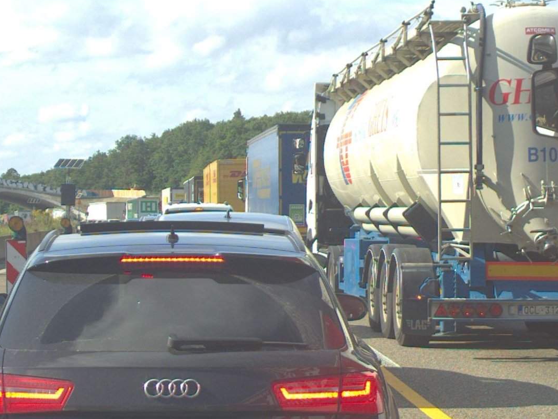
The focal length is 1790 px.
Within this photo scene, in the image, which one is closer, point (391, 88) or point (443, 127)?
point (443, 127)

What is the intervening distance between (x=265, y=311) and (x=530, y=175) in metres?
12.4

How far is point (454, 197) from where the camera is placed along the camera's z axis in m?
19.1

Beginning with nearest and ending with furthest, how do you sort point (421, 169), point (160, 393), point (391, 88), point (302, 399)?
point (160, 393) < point (302, 399) < point (421, 169) < point (391, 88)

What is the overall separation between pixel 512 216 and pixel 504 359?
1672 millimetres

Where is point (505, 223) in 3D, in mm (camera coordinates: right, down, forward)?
(2390, 145, 19025)

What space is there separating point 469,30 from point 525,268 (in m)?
2.66

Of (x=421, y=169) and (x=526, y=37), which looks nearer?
(x=526, y=37)

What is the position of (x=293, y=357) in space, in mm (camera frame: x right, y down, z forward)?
(53, 538, 6571)

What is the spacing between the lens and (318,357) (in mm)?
6548

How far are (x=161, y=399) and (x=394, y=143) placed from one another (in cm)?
1650

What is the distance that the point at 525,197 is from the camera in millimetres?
18764

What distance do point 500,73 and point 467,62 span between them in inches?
15.7

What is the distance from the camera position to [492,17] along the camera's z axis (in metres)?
19.3

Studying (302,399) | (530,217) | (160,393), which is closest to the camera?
(160,393)

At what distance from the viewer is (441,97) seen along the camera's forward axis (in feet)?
62.6

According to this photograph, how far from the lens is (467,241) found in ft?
67.9

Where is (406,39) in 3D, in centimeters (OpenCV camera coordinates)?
(160, -211, 2254)

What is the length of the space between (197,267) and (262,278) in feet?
0.88

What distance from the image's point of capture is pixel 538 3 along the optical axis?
1957 cm

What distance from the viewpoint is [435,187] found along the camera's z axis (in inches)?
824

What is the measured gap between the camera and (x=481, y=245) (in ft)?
62.6

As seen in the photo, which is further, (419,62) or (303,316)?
(419,62)
